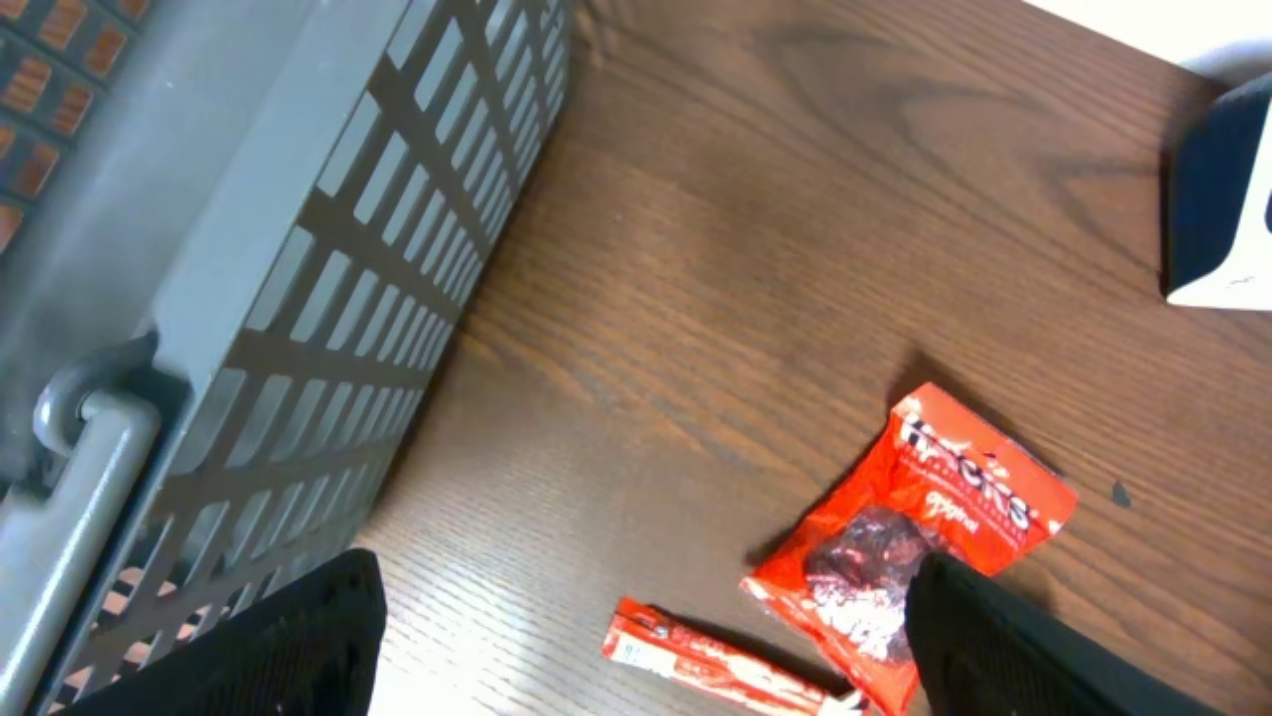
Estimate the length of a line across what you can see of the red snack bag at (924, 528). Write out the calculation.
Physical size ≈ 15.4 cm
Opposite edges: (819, 650), (1003, 438)
Apparent size = √((1003 - 819)² + (650 - 438)²) = 281 px
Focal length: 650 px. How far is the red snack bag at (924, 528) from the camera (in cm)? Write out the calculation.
Depth = focal length × physical size / apparent size = 650 × 15.4 / 281 = 35.6 cm
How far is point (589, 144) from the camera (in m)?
0.398
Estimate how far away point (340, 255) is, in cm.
17.4
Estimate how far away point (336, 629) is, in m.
0.086
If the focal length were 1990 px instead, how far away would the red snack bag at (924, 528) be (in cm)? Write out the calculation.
Depth = focal length × physical size / apparent size = 1990 × 15.4 / 281 = 109.1 cm
